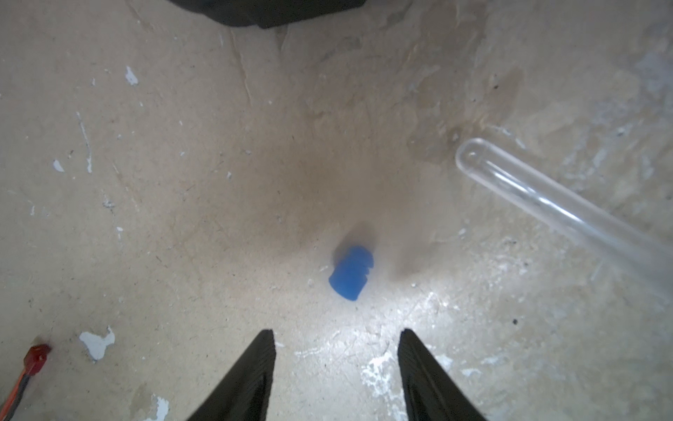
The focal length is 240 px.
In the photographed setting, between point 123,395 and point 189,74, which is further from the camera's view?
point 123,395

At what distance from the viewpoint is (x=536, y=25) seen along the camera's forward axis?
0.089m

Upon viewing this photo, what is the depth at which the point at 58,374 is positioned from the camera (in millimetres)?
171

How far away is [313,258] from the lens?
12.2cm

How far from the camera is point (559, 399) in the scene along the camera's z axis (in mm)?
116

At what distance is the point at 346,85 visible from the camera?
0.103 m

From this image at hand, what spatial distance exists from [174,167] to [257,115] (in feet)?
0.175

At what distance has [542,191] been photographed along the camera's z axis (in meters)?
0.099

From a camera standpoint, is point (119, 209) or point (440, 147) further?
point (119, 209)

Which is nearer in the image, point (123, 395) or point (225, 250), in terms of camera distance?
point (225, 250)

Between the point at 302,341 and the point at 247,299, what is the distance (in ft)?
0.125

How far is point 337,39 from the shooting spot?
0.100 m

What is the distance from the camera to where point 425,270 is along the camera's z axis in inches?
4.49

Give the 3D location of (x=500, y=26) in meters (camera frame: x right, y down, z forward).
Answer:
(0.063, -0.066, 0.090)

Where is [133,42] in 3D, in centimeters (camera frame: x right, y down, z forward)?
(-9.8, -7.6, 11.4)

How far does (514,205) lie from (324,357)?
4.70 inches
